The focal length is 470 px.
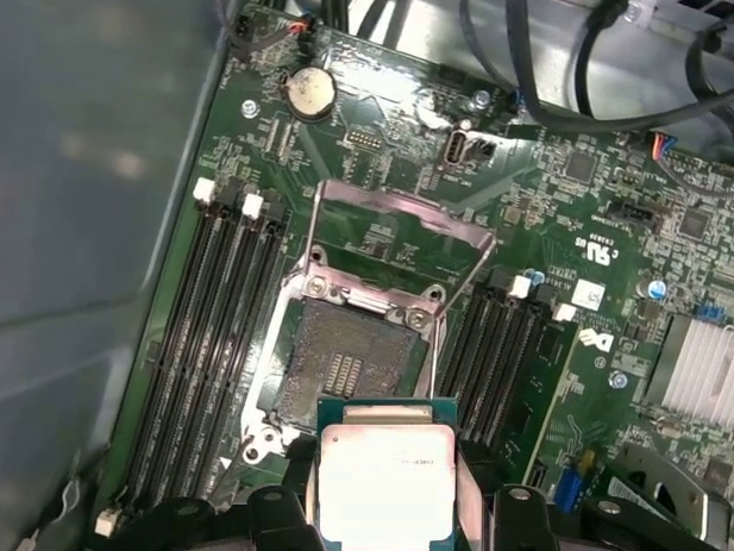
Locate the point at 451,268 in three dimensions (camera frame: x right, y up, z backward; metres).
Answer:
(0.038, 0.003, -0.212)

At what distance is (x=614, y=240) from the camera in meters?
0.214

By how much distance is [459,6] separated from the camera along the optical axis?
219 millimetres

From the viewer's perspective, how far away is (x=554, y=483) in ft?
0.720

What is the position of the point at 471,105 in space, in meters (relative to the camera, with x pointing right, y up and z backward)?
(0.046, 0.075, -0.209)

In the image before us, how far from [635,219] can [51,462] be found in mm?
263

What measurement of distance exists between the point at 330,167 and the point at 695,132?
0.175 m

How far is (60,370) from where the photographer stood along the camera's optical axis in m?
0.157

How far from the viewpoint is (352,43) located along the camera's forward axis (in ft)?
0.674

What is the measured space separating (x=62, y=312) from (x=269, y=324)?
0.083 m

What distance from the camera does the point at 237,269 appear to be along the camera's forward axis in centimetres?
20.5

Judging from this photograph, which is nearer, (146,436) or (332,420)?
(332,420)

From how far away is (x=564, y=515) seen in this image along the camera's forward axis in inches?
4.16

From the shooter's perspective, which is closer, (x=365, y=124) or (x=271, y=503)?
(x=271, y=503)

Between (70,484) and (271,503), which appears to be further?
(70,484)

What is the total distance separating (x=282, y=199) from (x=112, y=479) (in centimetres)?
14.9

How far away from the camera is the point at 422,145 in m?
0.209

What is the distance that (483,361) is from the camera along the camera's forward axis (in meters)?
0.212

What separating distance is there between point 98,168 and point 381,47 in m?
0.129

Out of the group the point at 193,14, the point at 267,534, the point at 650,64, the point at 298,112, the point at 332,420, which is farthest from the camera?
the point at 650,64

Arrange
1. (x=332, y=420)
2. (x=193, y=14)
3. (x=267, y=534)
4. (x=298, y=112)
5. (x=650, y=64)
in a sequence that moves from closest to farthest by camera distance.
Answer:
(x=267, y=534)
(x=332, y=420)
(x=193, y=14)
(x=298, y=112)
(x=650, y=64)

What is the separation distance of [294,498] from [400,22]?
0.679 feet

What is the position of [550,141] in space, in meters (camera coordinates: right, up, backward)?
(0.082, 0.060, -0.211)
